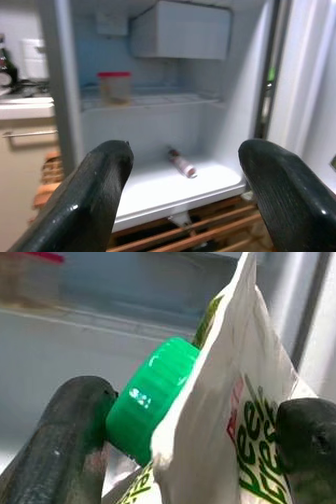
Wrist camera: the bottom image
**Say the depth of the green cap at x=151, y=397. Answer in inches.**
3.4in

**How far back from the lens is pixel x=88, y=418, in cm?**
7.8cm

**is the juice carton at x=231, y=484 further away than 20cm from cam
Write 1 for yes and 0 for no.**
0

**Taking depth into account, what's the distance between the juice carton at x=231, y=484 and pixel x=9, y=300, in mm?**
452mm

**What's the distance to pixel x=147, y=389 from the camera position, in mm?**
86mm

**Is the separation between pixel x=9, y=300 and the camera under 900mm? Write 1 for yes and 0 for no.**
1

